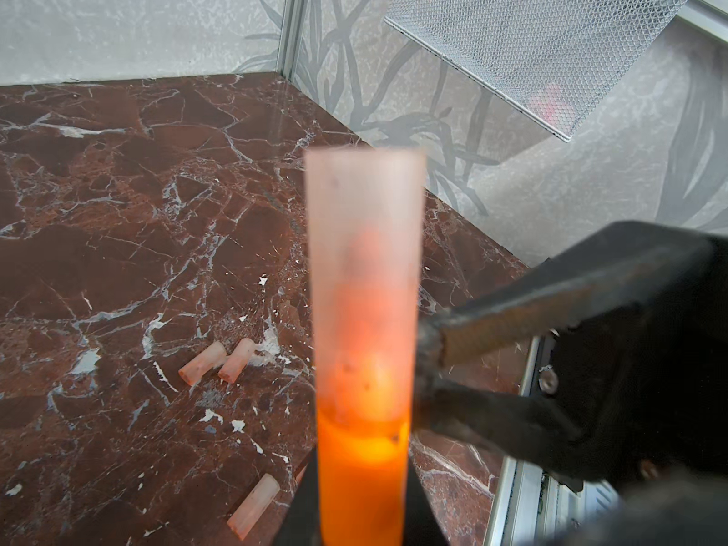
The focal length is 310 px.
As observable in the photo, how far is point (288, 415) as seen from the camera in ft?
0.882

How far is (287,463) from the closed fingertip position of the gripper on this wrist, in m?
0.189

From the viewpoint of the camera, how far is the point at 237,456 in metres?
0.238

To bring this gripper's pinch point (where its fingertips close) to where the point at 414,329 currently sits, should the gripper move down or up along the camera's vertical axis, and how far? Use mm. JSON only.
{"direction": "up", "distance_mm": 40}

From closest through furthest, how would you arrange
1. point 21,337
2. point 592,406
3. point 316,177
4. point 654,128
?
1. point 316,177
2. point 592,406
3. point 21,337
4. point 654,128

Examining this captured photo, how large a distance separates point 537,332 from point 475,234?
1.798 ft

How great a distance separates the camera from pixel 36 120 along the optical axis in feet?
1.178

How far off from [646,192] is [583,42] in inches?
10.01

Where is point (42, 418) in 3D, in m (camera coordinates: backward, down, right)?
(-0.209, 0.093, -0.221)

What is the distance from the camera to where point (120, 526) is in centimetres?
19.4

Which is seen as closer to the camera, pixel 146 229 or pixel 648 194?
pixel 146 229

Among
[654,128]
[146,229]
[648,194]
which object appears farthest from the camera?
[648,194]

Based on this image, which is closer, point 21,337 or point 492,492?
point 21,337

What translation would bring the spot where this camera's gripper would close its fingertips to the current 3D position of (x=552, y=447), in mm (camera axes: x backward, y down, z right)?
(10, -6, 53)

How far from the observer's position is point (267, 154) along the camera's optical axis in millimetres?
493

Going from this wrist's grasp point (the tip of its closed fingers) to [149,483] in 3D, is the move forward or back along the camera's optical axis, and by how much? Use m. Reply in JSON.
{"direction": "forward", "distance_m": 0.116}

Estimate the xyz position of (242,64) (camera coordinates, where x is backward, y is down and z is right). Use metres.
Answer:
(-0.659, -0.421, -0.262)

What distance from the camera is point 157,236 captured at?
1.070ft

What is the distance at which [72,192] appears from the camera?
0.320 m

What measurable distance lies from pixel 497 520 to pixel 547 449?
0.267 m

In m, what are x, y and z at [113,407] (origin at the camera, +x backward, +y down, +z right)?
(-0.227, 0.094, -0.186)

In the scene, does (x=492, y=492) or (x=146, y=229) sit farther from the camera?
(x=146, y=229)

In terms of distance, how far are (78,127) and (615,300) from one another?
0.542 metres

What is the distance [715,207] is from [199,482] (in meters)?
0.746

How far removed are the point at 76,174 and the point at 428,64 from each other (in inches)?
22.88

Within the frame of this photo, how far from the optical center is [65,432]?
0.687ft

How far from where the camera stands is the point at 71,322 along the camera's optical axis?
25.0cm
